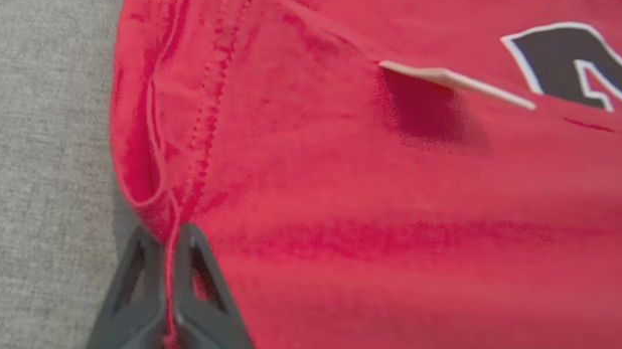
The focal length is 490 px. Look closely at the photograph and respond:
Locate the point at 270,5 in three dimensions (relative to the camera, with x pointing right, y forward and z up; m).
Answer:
(-0.013, 0.155, 0.052)

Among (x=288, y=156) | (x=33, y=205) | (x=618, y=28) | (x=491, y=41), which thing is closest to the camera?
(x=33, y=205)

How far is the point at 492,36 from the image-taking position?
0.664 ft

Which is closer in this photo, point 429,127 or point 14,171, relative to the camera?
point 14,171

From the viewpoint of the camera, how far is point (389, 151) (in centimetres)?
14.5

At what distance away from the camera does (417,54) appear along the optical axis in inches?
7.21

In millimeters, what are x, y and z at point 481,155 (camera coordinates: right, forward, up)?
(46, 154, 5)

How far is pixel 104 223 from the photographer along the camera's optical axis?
110 millimetres

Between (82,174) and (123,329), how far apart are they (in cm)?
5.9

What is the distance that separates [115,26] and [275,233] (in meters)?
0.092

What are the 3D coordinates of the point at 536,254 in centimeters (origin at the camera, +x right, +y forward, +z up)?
(5.6, 14.2, -2.1)

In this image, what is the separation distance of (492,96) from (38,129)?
0.444 ft

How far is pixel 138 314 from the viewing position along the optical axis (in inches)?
2.91

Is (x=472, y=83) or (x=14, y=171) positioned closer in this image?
(x=14, y=171)

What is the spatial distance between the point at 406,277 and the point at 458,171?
38 mm

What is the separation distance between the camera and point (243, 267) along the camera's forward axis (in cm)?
11.2

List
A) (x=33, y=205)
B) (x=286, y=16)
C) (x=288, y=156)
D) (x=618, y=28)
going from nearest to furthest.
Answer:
(x=33, y=205)
(x=288, y=156)
(x=286, y=16)
(x=618, y=28)

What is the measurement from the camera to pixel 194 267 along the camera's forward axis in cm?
9.2

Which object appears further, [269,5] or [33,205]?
[269,5]

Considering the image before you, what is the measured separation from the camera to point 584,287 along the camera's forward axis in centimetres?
13.9

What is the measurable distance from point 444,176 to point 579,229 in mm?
38

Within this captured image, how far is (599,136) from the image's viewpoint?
0.175m

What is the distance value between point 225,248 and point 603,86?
0.150 m
